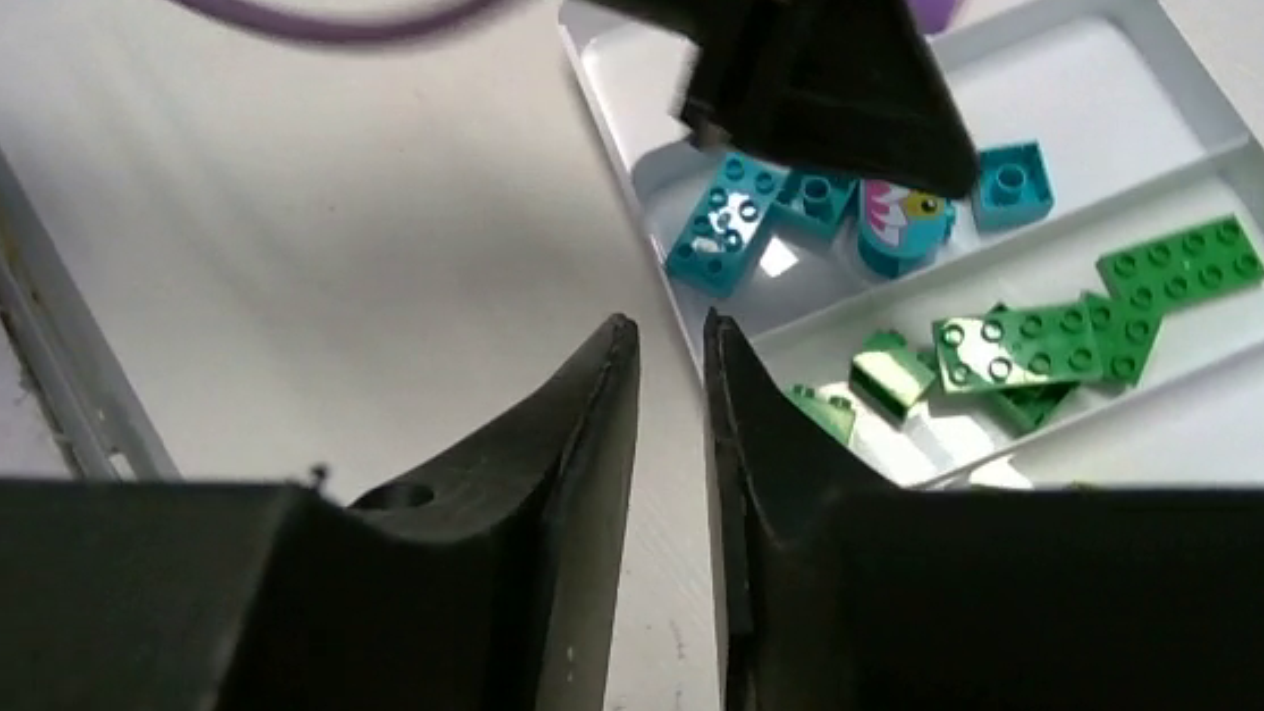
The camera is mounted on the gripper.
Does a 50 millimetres opening suffice to grasp the green lego at (1199,264) across its width? Yes
Measure the green lego at (1199,264) for me, longest side. I need it in mm. Reply in plain English. The longest visible dimension of the green lego at (1199,264) is 65 millimetres.
Estimate how far from the lens the green lego at (1199,264) is. I need it in mm. Reply in plain English. Seen from the camera, the green lego at (1199,264) lies at a depth of 389 millimetres.
